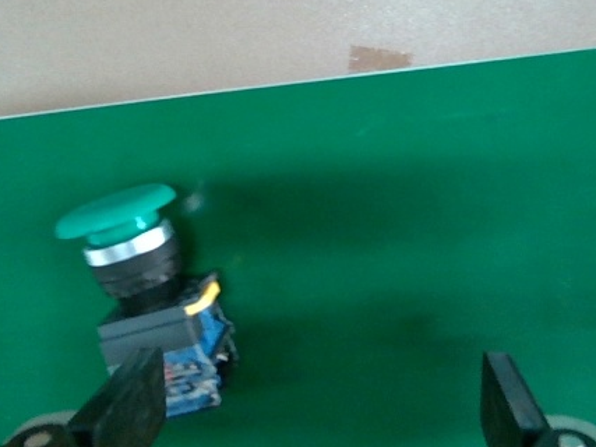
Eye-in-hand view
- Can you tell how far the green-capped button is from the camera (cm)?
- 17.8 centimetres
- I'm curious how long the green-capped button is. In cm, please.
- 4.1 centimetres
